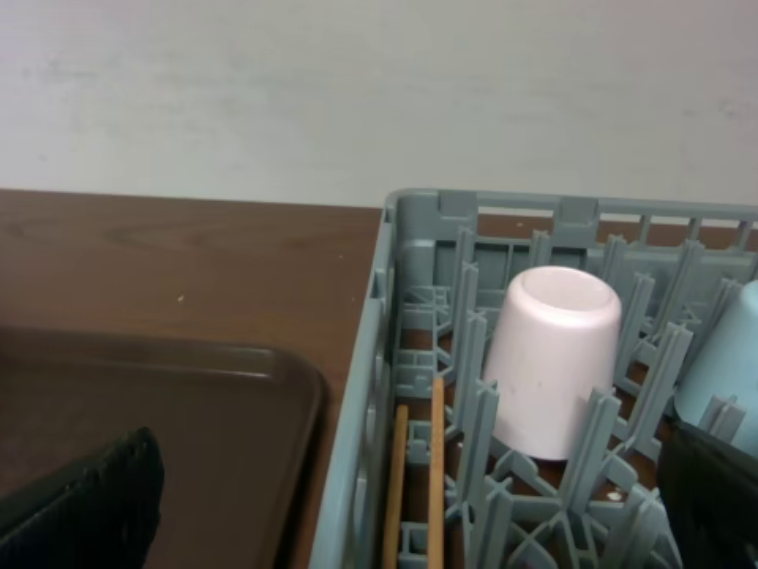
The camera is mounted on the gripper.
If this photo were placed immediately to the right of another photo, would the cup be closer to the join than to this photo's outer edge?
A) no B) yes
A) no
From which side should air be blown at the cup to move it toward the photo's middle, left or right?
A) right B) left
A) right
